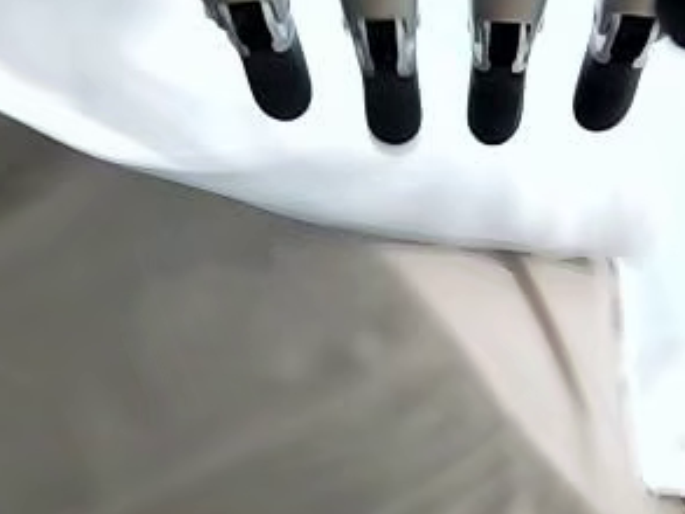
**Question:** Say the depth of the surface at [309, 466]. I need it in millimetres.
**Answer:** ~444 mm

**Question:** Is the camera closer to the surface at [316, 339] than to the surface at [389, 489]?
**Answer:** yes

**Question:** What is the distance between the camera and the surface at [555, 358] in millimetres?
**Answer:** ~445 mm

**Question:** How far back from the lens is the surface at [480, 445] in millimetres?
**Answer:** ~434 mm

**Question:** How far into the scene is the surface at [382, 267], counting from the camera in millimetres?
**Answer:** ~330 mm

**Question:** Next, the distance between the surface at [555, 358] and the surface at [389, 489]. I need it in millimetres.
**Answer:** ~135 mm

